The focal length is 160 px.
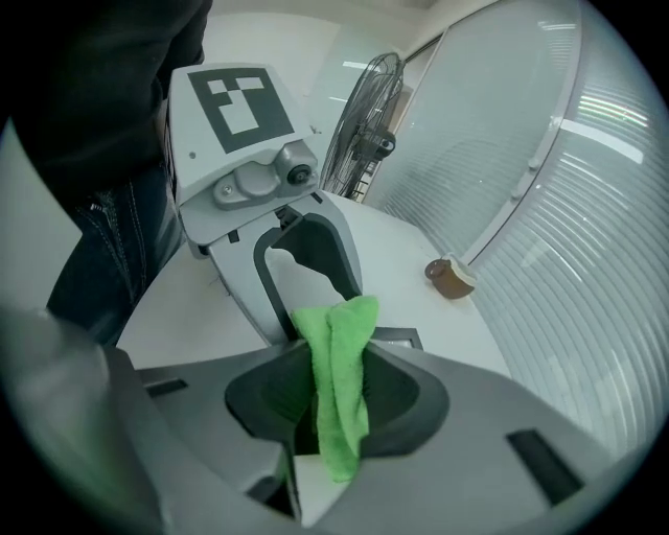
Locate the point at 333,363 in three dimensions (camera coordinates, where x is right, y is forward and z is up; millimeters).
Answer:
(-4, 85, -60)

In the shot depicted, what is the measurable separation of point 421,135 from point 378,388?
1089mm

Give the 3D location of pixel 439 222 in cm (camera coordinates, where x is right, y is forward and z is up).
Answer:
(38.4, 54.1, 15.7)

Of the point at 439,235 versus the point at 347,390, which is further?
the point at 439,235

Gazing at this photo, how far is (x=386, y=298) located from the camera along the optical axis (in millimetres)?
232

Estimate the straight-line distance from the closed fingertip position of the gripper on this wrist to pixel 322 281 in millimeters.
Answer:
109

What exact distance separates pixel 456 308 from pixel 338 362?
32.4 cm

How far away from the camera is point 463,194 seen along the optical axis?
0.442m

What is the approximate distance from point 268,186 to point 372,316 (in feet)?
0.347

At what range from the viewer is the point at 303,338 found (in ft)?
0.335

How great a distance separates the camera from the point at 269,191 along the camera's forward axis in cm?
8.6

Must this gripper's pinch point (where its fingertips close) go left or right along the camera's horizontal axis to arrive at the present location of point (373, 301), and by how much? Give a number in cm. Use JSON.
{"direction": "right", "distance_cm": 3.1}

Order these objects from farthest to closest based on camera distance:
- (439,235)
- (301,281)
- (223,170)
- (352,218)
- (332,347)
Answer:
1. (439,235)
2. (352,218)
3. (301,281)
4. (332,347)
5. (223,170)

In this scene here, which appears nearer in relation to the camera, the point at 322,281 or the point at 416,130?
the point at 322,281

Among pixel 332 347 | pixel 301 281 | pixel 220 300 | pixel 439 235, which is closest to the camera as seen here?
pixel 332 347

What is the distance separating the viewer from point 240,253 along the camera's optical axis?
0.271ft

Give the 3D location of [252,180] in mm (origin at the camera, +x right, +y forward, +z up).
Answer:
(-50, 78, 47)

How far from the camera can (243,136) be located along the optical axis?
62 mm

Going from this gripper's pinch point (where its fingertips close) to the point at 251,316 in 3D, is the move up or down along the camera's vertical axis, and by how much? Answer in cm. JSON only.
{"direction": "up", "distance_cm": 2.2}

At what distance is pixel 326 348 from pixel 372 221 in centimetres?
41.4

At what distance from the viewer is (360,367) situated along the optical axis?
0.087 m

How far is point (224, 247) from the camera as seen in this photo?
0.253 ft

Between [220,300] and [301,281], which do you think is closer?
[220,300]

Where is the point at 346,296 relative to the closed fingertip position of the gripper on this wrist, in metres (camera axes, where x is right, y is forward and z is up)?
(0.014, 0.052, 0.019)

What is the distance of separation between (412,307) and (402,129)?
1.253 m

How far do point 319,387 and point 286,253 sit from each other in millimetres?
183

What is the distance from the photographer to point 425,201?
0.630 m
